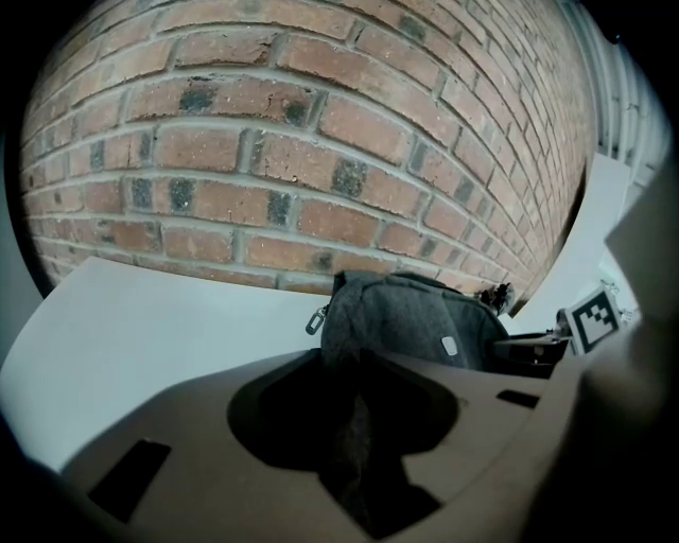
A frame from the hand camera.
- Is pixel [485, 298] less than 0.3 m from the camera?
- No
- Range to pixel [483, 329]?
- 0.161 m or so.
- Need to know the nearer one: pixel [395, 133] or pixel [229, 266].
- The closer one is pixel [395, 133].
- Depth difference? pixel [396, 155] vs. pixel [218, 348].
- Approximately 0.029 m.
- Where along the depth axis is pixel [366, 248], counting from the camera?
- The depth is 0.235 m.
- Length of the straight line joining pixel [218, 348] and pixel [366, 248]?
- About 0.227 m, straight-line.
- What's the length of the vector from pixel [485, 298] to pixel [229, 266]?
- Roughly 0.662 m in a straight line.
